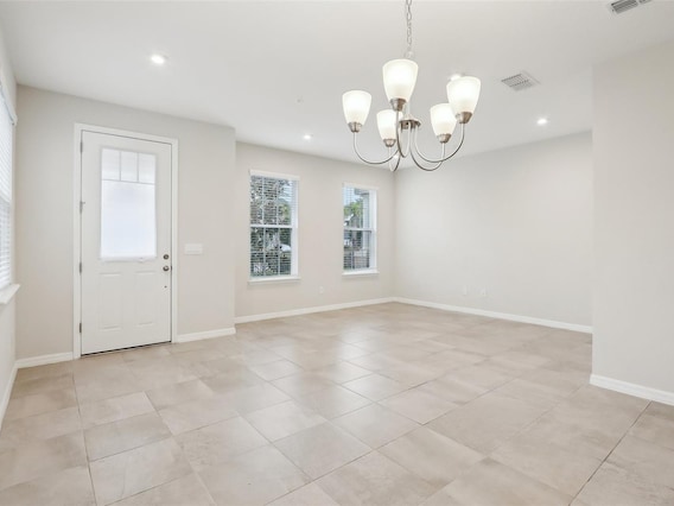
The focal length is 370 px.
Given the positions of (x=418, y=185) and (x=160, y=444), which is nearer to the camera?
(x=160, y=444)

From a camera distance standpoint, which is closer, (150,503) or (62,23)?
(150,503)

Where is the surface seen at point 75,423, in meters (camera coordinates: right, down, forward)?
(-1.79, 1.17, 2.58)

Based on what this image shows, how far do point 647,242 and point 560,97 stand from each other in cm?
183

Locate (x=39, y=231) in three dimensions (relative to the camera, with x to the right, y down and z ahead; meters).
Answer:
(-2.97, -0.22, 3.77)

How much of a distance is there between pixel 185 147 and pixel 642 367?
514cm

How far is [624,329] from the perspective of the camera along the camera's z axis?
3.03 metres

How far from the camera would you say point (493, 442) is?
229 cm

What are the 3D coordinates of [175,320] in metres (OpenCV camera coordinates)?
(-1.98, 0.82, 4.59)

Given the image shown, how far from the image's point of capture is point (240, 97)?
3.98 m

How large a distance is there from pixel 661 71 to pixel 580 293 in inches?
125

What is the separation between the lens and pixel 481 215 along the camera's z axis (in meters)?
6.34

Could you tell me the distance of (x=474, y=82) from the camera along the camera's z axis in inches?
86.9

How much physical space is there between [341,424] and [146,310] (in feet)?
9.83

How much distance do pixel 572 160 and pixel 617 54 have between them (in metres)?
2.50

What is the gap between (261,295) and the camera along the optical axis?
235 inches

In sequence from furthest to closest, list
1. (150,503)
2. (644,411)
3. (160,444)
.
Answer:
(644,411) > (160,444) > (150,503)

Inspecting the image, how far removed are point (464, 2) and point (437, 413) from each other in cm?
278

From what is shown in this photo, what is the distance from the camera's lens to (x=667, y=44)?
2815mm

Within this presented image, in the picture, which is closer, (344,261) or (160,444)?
(160,444)

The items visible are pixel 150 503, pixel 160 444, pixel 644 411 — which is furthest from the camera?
pixel 644 411

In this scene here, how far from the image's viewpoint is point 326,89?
12.3ft

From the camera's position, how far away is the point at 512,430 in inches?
95.8
